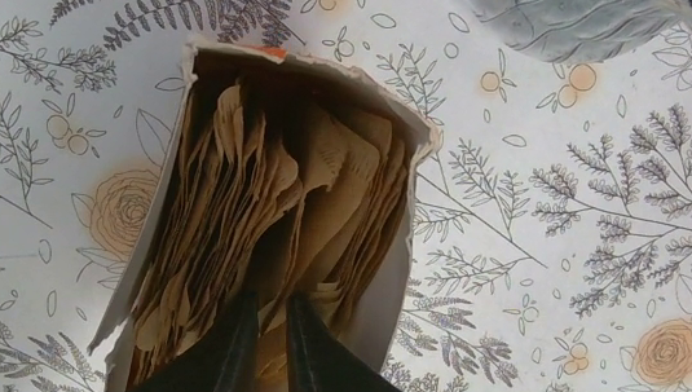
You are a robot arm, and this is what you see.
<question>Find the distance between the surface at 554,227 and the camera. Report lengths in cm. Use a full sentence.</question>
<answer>Along the camera's viewing axis, the surface at 554,227 is 27.4cm out.</answer>
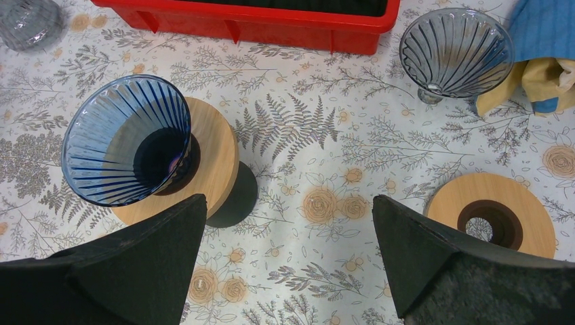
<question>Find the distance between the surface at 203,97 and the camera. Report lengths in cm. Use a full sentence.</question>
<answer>Along the camera's viewing axis, the surface at 203,97 is 42.9cm out.</answer>
